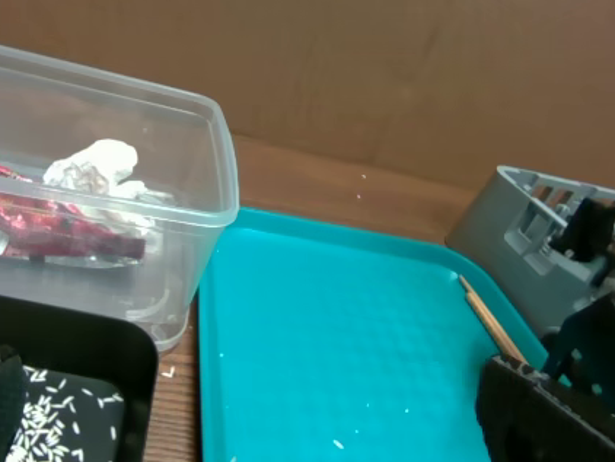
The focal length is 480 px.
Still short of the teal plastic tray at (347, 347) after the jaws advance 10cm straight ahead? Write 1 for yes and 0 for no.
1
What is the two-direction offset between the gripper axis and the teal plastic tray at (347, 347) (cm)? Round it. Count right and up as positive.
(+7, -18)
